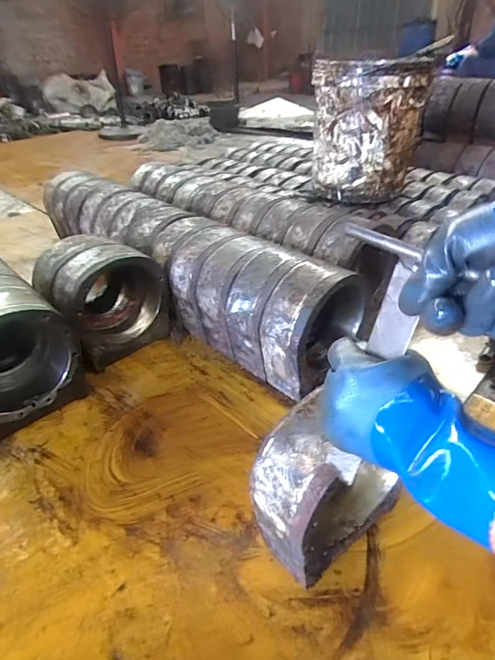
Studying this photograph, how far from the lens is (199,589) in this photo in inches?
20.65

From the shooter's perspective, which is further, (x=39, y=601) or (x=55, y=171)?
(x=55, y=171)

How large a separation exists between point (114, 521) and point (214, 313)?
0.42 m

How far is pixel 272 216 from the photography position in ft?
3.33

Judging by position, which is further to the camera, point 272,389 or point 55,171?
point 55,171

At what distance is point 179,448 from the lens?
70.7 centimetres

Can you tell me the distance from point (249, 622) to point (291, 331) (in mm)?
419

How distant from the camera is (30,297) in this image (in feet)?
2.31

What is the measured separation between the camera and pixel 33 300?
2.288 ft

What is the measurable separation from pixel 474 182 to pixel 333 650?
4.479 feet

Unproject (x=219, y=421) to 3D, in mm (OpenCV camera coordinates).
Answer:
(-54, 174, 765)

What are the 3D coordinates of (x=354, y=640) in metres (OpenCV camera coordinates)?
(0.126, 0.366, 0.475)

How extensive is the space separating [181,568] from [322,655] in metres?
0.20

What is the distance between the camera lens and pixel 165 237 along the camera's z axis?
0.93 m

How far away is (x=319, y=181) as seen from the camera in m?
1.21

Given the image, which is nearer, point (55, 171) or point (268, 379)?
point (268, 379)

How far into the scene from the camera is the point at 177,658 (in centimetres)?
46.4

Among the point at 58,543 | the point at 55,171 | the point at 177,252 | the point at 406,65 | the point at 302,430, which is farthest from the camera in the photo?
the point at 55,171

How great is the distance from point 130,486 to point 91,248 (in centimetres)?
47.4

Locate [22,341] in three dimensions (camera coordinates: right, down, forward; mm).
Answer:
(-476, 25, 851)

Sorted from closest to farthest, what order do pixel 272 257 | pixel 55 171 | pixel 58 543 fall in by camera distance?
pixel 58 543 < pixel 272 257 < pixel 55 171

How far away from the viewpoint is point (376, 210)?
3.861 feet

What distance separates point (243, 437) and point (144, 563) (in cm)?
25.6
